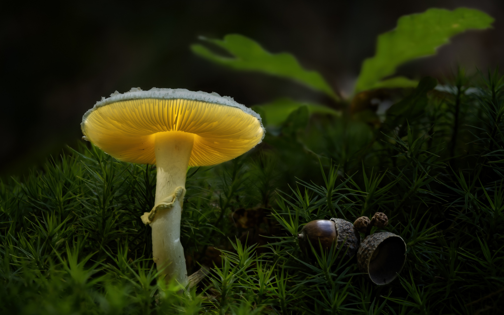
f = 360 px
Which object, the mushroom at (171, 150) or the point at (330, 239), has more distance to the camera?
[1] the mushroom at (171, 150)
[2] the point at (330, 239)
[1] the mushroom at (171, 150)
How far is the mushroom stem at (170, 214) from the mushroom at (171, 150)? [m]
0.024 m
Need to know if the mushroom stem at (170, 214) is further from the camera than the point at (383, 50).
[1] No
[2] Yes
[1] No
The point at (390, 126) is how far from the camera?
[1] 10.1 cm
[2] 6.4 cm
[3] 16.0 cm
[3] 16.0 cm
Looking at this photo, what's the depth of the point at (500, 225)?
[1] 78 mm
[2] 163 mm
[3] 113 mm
[3] 113 mm
